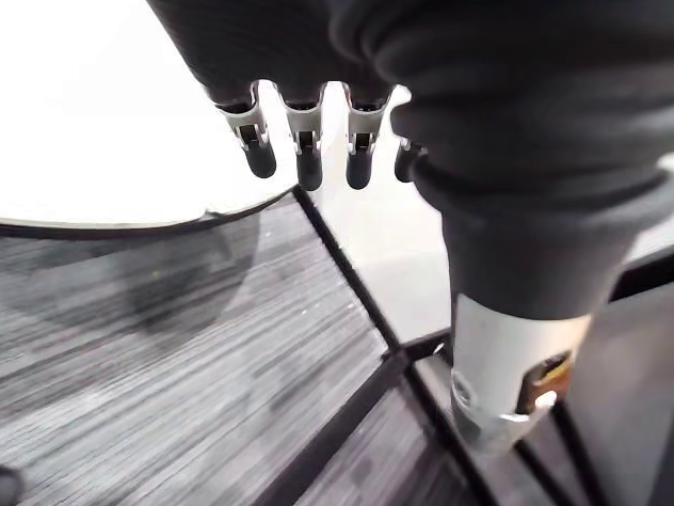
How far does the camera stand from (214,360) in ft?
0.411

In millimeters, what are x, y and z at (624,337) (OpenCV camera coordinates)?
(97, 29, 106)

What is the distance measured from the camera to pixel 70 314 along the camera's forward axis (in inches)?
4.27

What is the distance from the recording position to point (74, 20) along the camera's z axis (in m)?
0.124

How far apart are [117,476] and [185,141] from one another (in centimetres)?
11.2

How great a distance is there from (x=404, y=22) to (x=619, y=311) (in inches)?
4.56

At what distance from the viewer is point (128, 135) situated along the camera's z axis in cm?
11.3

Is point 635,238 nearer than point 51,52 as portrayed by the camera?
Yes

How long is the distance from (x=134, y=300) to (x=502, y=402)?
0.124 m

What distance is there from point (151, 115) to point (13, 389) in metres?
0.098

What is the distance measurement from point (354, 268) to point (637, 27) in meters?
0.143

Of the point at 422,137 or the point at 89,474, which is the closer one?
the point at 422,137

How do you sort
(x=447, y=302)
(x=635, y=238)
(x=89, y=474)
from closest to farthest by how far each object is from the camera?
(x=635, y=238)
(x=89, y=474)
(x=447, y=302)

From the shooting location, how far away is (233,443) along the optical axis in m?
0.115

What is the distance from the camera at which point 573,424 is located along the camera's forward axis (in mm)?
116

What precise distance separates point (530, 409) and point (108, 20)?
197mm

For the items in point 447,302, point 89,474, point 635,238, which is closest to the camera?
point 635,238

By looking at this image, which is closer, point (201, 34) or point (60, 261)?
point (201, 34)

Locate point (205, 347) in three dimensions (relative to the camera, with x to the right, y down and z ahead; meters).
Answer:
(-0.051, 0.036, 0.125)

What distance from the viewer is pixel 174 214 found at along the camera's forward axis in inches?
4.08

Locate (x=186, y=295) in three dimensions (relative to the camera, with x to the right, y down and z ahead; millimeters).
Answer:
(-60, 17, 130)

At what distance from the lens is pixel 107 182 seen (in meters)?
0.099

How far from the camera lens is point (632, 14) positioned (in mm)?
38
